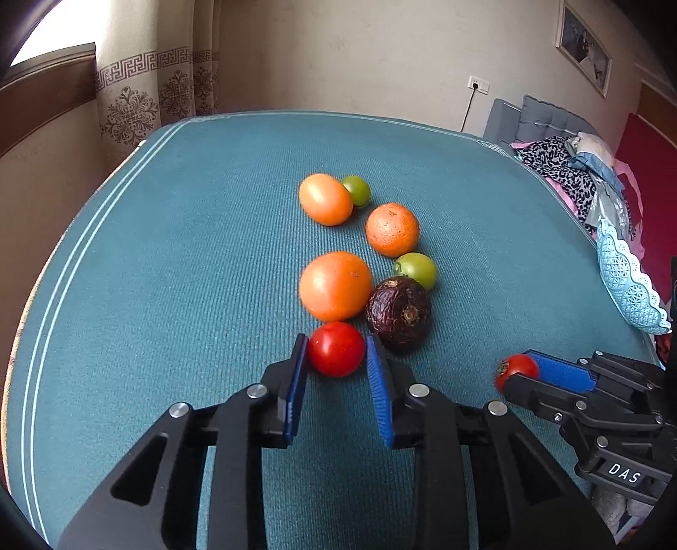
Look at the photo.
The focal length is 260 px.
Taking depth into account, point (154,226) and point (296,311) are 14.3 centimeters apart.
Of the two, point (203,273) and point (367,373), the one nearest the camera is point (367,373).
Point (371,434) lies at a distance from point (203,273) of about 13.7 centimeters.
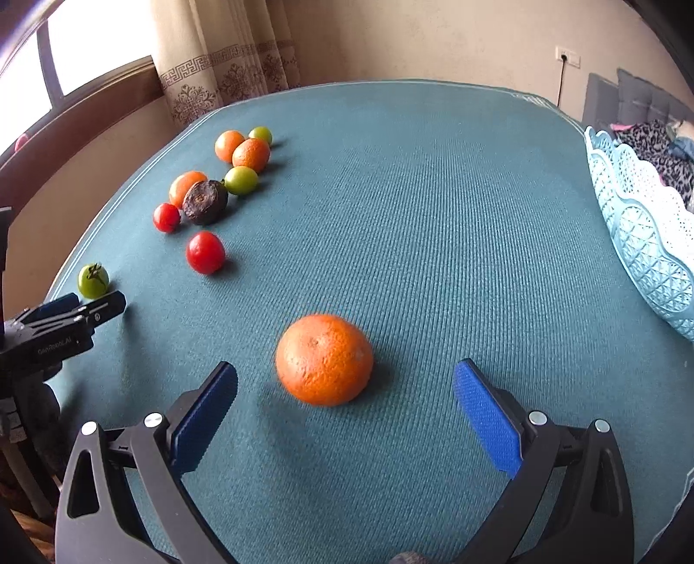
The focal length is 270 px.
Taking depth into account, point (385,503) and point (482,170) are 24.7 centimeters apart.
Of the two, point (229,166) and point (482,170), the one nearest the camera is point (482,170).
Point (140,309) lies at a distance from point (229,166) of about 18.4 centimeters.
